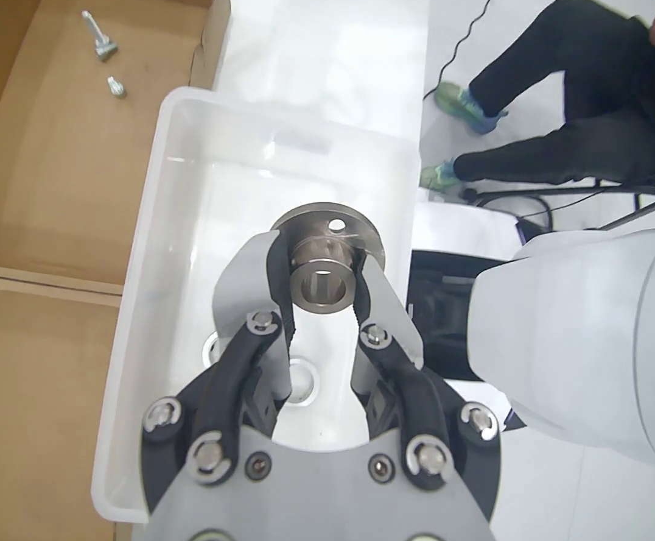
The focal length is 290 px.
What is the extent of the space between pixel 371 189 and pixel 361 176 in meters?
0.02

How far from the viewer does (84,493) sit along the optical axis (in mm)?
245

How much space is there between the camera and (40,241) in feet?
0.83

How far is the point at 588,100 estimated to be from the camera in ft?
2.58

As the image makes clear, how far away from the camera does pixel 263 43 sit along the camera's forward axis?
1.020 feet

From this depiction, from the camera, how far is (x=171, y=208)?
23.6 cm

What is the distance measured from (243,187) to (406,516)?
0.974 ft

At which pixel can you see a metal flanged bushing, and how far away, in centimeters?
(329, 243), 12.2 centimeters

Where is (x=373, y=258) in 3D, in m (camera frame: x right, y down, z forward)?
(0.019, -0.005, 0.124)

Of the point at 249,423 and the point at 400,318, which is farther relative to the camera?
the point at 400,318

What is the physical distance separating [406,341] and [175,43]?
0.38m

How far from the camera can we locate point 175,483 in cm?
5.6

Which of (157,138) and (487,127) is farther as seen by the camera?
(487,127)

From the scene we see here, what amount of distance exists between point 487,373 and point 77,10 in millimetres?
621

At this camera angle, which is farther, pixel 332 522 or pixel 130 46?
pixel 130 46

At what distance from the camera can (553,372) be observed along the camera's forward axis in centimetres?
26.9

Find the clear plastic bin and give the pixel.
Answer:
(140, 253)

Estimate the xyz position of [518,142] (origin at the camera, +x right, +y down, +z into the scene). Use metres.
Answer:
(0.553, -0.369, 0.824)

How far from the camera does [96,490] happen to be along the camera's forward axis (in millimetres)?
175
